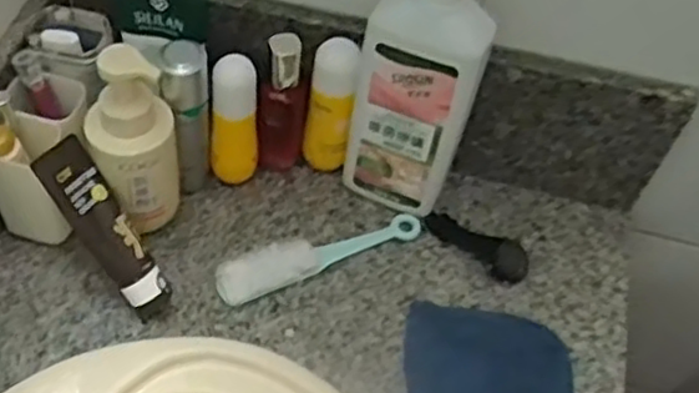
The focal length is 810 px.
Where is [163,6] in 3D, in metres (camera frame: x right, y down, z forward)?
(-0.164, -0.166, 0.712)

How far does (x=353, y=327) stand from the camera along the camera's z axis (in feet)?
2.40

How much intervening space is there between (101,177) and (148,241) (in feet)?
0.34

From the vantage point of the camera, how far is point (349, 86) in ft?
2.42

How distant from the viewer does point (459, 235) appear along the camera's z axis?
0.80 m

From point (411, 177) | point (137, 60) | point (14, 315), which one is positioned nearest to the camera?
point (137, 60)

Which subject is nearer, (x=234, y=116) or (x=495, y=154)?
(x=234, y=116)

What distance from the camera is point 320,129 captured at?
78.7cm

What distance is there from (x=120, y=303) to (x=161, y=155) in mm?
142

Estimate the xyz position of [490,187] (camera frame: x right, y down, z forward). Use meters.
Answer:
(0.139, -0.008, 0.848)

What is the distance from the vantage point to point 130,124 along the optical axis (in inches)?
26.17

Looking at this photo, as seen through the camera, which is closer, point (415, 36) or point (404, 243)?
point (415, 36)

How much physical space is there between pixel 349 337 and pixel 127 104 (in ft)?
0.92

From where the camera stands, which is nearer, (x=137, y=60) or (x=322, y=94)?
(x=137, y=60)

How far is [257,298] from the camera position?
73.3cm

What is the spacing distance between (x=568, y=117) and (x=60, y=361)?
50.6 centimetres

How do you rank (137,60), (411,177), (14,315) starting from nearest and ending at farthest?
(137,60), (14,315), (411,177)

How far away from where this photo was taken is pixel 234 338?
715mm

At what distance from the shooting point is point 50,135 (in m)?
0.68

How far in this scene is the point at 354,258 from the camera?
775 millimetres

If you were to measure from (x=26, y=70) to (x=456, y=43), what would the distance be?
14.41 inches

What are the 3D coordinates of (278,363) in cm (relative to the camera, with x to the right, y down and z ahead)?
(-6.1, 14.4, 69.0)

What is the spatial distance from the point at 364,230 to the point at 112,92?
279 mm
